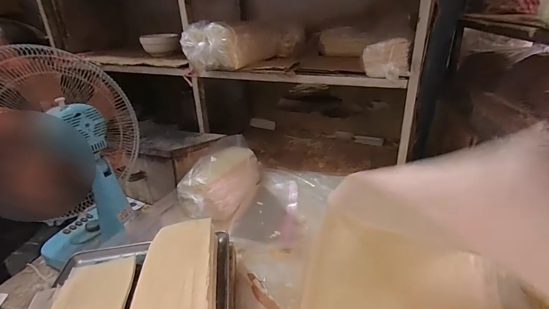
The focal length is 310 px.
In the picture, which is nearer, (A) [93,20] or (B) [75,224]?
(B) [75,224]

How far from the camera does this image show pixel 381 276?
56.3 centimetres

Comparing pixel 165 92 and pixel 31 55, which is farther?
pixel 165 92

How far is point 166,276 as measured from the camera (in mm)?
531

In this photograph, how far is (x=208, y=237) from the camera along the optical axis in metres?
0.60

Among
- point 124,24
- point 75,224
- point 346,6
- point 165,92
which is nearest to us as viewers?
point 75,224

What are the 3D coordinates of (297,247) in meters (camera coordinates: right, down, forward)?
(0.056, 0.227, 0.767)

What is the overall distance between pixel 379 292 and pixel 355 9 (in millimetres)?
1074

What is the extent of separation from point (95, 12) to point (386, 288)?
1.66 m

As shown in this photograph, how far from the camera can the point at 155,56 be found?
1359mm

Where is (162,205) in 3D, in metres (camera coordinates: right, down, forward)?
(-0.316, 0.142, 0.877)

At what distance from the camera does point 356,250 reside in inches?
22.21

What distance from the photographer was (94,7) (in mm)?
1458

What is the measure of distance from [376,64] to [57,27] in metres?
1.44

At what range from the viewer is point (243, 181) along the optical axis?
0.95 m

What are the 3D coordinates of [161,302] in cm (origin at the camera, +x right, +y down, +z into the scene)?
(-17.8, 23.2, 48.9)

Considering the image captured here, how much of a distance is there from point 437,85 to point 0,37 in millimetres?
1682

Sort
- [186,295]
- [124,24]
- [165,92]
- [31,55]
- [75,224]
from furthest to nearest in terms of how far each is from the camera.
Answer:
[124,24] → [165,92] → [75,224] → [31,55] → [186,295]

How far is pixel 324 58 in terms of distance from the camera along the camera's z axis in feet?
3.89

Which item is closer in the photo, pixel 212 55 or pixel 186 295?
pixel 186 295

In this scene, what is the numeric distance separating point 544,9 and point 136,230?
0.97 metres

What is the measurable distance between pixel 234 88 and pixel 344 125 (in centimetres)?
56.2

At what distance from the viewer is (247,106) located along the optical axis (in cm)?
156.3
